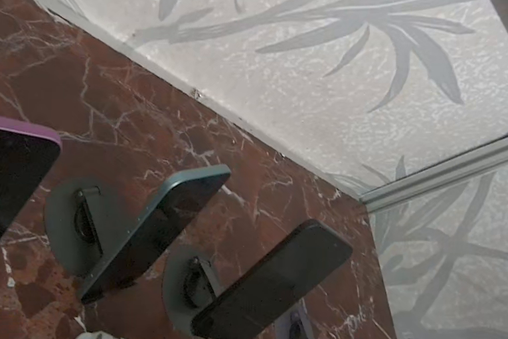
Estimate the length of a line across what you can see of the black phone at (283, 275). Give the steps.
Real span: about 14.7 cm
Endpoints: (209, 338), (335, 232)
Span in pixels = sqrt((335 - 209)^2 + (338 - 232)^2) = 165 px
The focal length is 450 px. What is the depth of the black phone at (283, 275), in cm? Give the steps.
Distance = focal length * real span / span in pixels = 450 * 14.7 / 165 = 40.1 cm
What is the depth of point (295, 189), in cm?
70.1
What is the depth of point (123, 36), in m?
0.558
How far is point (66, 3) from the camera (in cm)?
50.8
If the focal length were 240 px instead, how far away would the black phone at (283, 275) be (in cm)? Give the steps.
Distance = focal length * real span / span in pixels = 240 * 14.7 / 165 = 21.4 cm
